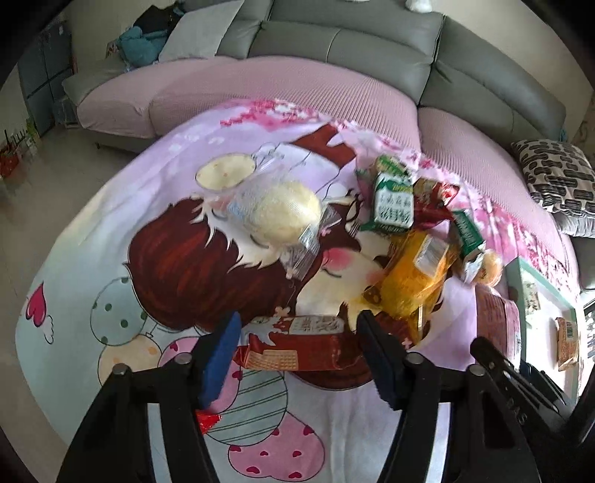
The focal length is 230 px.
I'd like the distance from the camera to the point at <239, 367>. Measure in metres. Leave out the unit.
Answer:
0.145
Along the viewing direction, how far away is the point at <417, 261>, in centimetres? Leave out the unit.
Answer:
16.1
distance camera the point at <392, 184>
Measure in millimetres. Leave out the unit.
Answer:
216
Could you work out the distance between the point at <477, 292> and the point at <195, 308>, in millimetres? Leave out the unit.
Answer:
246
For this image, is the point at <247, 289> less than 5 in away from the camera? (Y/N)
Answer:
N.
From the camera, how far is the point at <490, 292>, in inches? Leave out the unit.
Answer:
6.0
